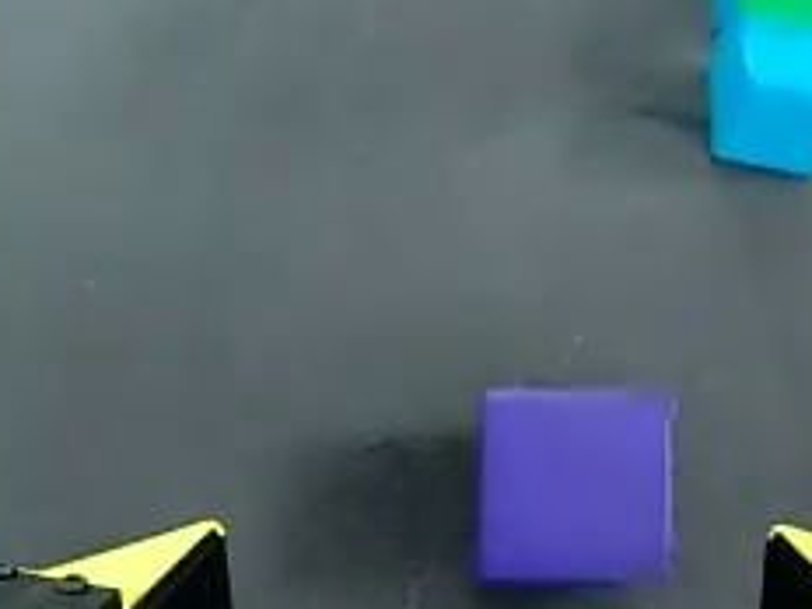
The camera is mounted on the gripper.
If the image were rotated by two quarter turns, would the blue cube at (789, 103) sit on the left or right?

left

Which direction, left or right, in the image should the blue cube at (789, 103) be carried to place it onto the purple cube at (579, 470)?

left

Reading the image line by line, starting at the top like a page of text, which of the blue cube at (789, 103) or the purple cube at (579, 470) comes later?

the purple cube

